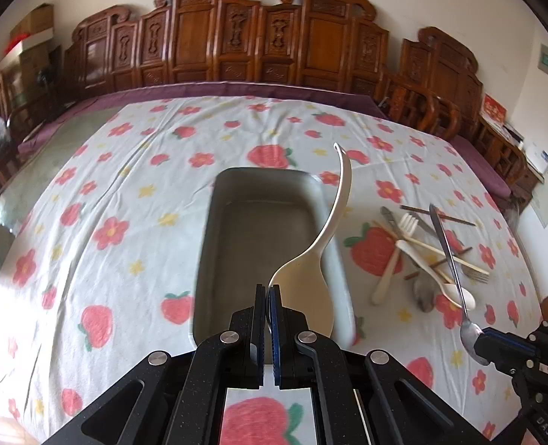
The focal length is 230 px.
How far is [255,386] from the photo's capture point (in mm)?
63

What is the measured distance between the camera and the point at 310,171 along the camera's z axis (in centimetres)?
36.6

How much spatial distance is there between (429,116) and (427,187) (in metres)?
0.473

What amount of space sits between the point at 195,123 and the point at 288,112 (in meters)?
0.227

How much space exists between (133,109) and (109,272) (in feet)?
1.772

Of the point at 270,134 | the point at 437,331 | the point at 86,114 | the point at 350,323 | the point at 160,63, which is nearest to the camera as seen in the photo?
the point at 350,323

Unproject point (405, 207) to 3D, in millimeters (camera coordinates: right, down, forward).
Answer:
(218, -27, 339)

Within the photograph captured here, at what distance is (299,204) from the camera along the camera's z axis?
12.01 inches

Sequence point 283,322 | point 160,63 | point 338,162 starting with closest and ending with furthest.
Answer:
point 283,322 < point 338,162 < point 160,63

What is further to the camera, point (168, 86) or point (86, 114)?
point (168, 86)

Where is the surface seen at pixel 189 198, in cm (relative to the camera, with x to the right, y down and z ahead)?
(-11.5, -3.4, 30.2)

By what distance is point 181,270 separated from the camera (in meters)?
0.231

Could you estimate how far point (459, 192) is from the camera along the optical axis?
1.346 ft

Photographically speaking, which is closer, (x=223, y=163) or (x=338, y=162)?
(x=223, y=163)

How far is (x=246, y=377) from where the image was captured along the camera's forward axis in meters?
0.063

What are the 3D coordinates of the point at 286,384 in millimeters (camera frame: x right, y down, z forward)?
(5, 53, 62)

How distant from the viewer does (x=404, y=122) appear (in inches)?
32.58

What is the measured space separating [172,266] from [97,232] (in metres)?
0.137

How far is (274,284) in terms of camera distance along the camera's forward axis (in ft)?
0.424

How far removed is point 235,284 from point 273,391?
0.114 meters

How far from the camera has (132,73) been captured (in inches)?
38.44

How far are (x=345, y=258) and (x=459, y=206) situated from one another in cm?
33.6

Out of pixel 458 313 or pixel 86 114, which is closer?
pixel 458 313
